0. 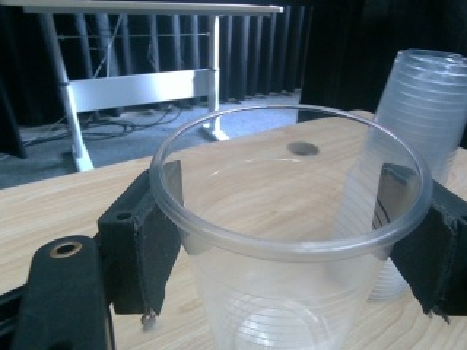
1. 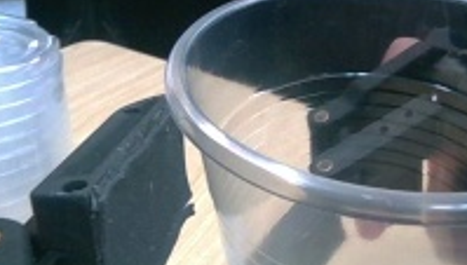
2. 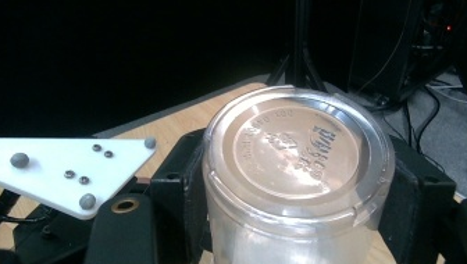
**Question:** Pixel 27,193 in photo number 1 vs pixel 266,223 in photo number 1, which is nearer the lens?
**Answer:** pixel 266,223 in photo number 1

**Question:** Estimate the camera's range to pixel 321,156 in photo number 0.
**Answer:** 0.12 m

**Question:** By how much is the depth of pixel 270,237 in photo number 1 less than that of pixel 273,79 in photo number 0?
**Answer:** 2.46 m

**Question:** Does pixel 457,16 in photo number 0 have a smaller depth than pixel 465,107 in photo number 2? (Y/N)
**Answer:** Y

